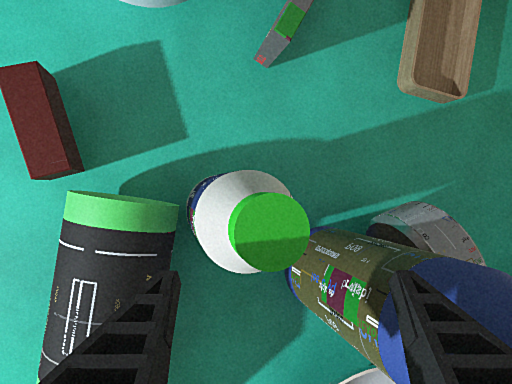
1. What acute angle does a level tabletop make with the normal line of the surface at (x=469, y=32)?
1 deg.
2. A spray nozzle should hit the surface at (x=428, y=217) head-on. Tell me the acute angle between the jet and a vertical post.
60 deg.
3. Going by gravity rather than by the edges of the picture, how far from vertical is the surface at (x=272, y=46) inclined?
0 deg.
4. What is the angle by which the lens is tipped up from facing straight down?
15 deg.
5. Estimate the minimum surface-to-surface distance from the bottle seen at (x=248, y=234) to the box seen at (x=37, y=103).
6.9 centimetres.
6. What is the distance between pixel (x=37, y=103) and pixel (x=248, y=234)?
14.7 centimetres.
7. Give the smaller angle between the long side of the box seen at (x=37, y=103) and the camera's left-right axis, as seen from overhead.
74 deg.
